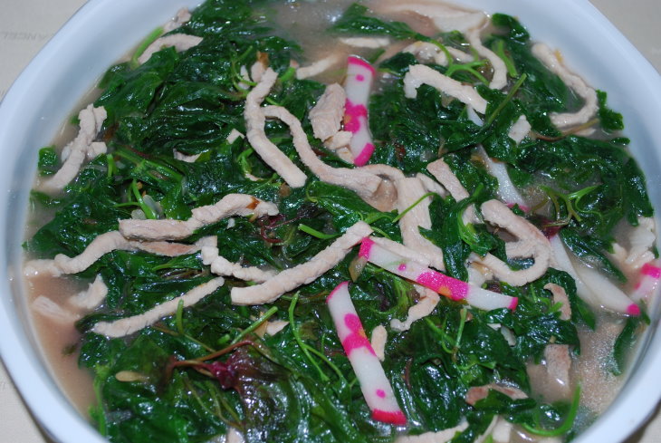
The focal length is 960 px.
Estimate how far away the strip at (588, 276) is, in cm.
37.0
